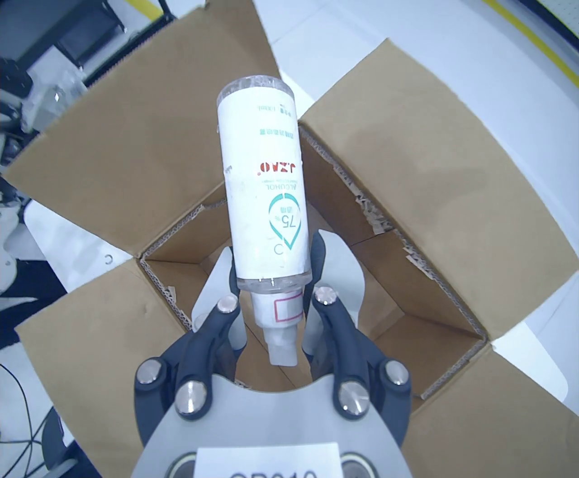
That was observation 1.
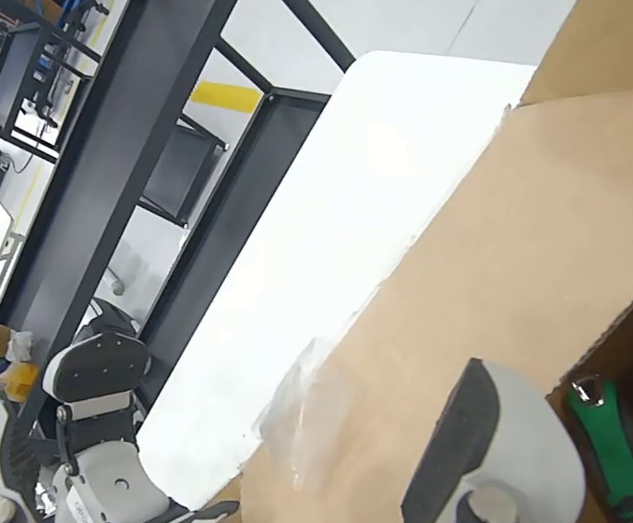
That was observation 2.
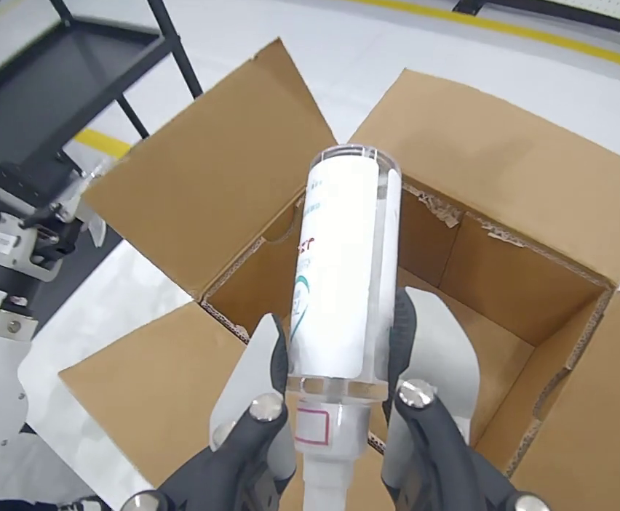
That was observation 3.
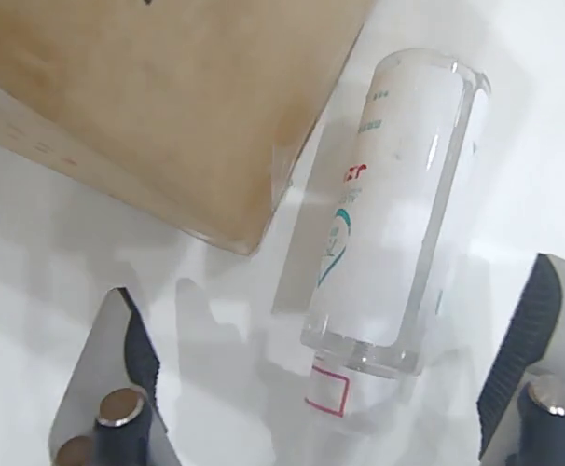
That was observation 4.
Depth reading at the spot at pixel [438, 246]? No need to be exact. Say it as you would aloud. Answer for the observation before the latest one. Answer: Forty centimetres.
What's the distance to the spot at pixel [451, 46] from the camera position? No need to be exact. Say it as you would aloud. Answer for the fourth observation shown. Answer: Eighteen centimetres.
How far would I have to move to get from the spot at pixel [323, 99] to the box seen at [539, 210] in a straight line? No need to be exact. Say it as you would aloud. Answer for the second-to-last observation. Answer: One hundred sixty-two centimetres.
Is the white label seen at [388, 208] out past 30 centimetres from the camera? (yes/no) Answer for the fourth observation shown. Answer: No.
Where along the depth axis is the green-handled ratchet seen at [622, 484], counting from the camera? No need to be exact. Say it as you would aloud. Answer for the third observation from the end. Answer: Twenty-four centimetres.
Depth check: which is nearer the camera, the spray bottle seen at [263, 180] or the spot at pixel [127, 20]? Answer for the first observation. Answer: The spray bottle seen at [263, 180].
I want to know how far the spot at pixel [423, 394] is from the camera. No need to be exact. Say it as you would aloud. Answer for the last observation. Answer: Fifteen centimetres.
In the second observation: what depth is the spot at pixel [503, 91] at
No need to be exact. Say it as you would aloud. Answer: Forty-three centimetres.
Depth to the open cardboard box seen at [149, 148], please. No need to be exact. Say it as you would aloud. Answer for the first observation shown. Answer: Nineteen centimetres.
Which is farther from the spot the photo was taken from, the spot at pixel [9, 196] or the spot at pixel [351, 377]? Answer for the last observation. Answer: The spot at pixel [9, 196].
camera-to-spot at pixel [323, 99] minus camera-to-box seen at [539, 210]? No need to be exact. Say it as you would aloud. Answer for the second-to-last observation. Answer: One hundred forty-six centimetres.
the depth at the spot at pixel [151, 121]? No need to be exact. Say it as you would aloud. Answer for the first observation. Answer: Seventeen centimetres.
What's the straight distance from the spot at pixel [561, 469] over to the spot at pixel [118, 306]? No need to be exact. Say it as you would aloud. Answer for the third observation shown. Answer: Fifty-eight centimetres.
